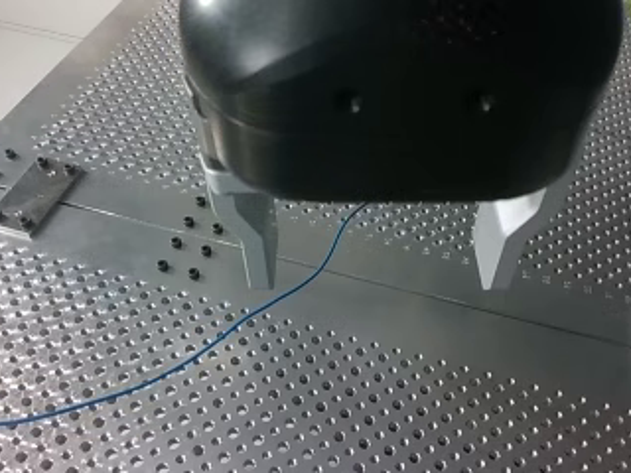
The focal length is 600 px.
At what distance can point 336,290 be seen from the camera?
559 millimetres

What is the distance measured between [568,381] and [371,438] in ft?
0.602

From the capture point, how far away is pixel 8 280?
21.40 inches

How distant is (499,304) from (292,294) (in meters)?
0.196

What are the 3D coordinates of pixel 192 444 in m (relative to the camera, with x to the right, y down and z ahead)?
(-0.093, 0.158, 0.453)

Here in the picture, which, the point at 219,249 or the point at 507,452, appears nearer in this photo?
the point at 507,452

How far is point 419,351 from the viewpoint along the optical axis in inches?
20.50

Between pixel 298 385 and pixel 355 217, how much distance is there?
7.94 inches

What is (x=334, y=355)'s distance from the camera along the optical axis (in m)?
0.512

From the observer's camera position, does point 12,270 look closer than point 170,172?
Yes

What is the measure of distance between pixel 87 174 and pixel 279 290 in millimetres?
249

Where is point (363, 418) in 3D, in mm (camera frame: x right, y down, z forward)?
(39, 146, 475)

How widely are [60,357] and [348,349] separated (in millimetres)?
238

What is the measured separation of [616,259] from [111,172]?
53.3 cm

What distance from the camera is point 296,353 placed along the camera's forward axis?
0.511m

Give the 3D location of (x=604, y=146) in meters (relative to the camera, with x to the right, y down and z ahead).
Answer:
(0.354, -0.110, 0.731)

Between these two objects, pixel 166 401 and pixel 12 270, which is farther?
pixel 12 270

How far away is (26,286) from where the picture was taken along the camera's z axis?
0.540 m

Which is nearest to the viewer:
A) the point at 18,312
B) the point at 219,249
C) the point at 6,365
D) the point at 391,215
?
the point at 6,365

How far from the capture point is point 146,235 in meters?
0.589

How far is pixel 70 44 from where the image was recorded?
201.4 centimetres

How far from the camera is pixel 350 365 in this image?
506mm

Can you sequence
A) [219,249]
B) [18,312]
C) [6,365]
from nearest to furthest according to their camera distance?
1. [6,365]
2. [18,312]
3. [219,249]
